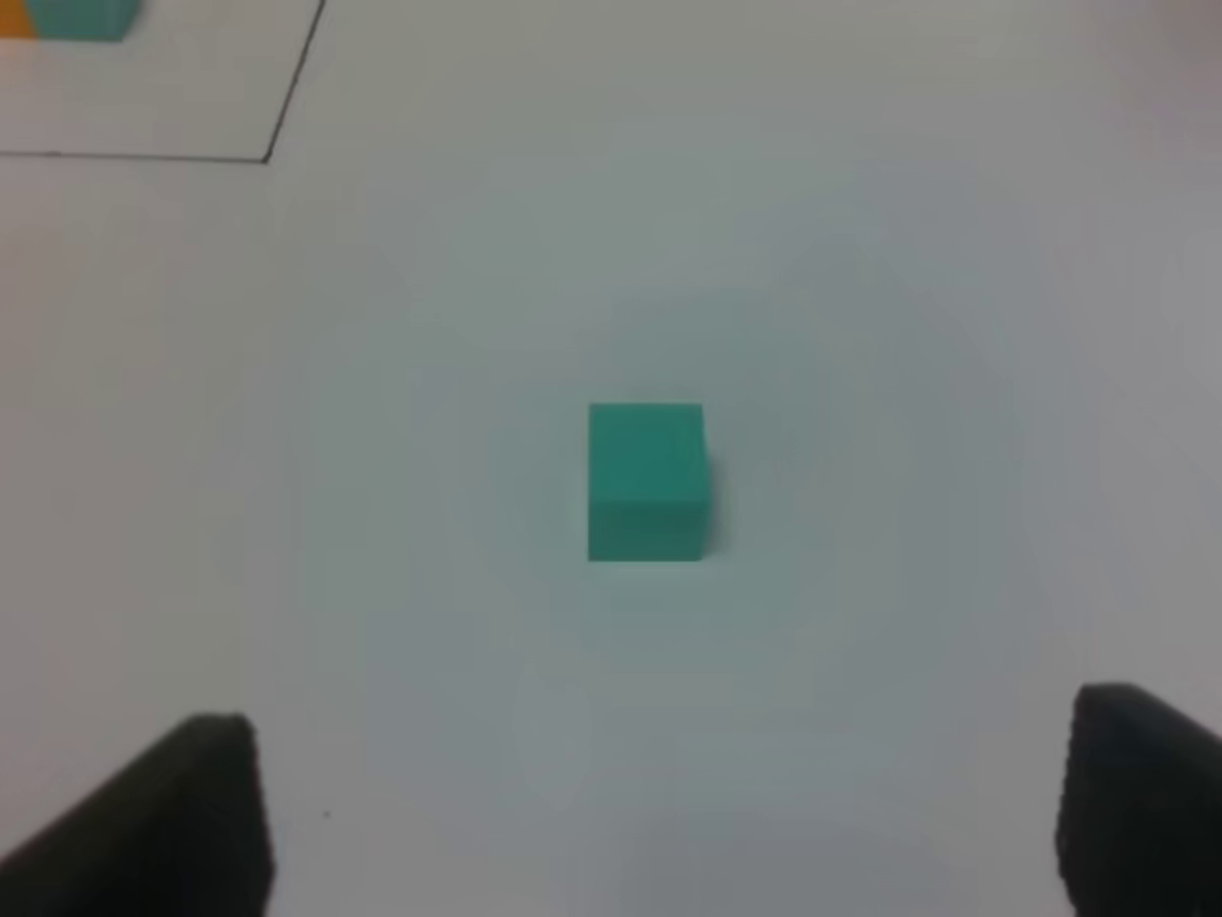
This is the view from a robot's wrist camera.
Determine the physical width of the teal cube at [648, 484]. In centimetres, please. 4.1
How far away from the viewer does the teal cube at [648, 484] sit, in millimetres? 385
